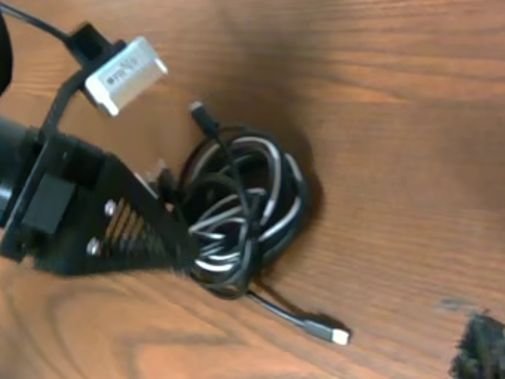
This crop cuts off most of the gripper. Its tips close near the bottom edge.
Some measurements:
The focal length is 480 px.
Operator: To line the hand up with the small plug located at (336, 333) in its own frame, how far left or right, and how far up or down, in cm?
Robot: Right 7 cm / down 12 cm.
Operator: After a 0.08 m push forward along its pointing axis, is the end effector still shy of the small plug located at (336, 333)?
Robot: Yes.
